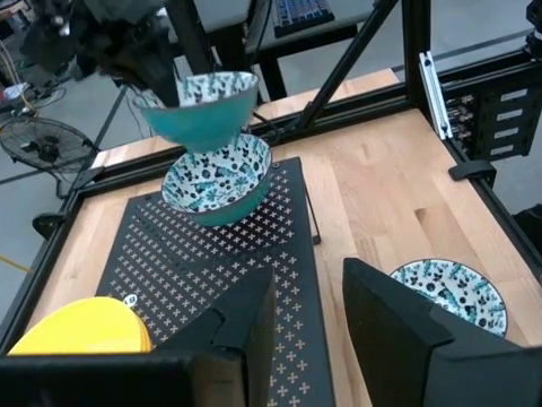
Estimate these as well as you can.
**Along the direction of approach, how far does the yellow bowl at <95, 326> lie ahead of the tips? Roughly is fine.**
13 centimeters

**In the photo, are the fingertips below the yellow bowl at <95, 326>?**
no

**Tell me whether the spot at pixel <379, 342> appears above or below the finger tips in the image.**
below

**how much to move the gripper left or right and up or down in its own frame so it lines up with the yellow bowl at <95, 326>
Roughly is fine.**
left: 14 centimeters, down: 12 centimeters

